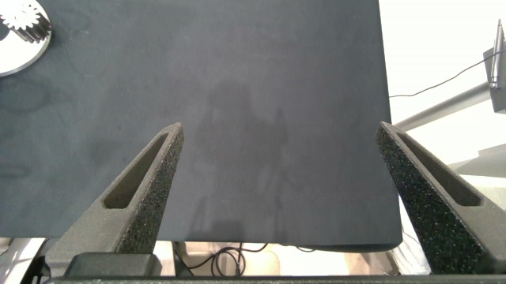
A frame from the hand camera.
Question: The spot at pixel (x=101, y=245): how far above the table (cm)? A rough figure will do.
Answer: 28

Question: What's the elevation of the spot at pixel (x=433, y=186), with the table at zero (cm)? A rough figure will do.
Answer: 28

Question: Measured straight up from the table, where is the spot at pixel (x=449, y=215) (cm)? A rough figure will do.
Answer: 28

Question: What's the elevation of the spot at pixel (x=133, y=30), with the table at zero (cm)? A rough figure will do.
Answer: 0

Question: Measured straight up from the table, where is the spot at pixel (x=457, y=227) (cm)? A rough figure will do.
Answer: 28

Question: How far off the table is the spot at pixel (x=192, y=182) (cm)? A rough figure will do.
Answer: 0

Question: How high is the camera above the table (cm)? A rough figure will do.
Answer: 35

